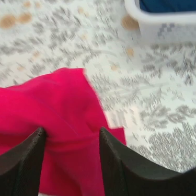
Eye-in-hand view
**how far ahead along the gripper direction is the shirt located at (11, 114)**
1.1 cm.

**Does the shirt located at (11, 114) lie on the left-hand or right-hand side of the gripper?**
Left.

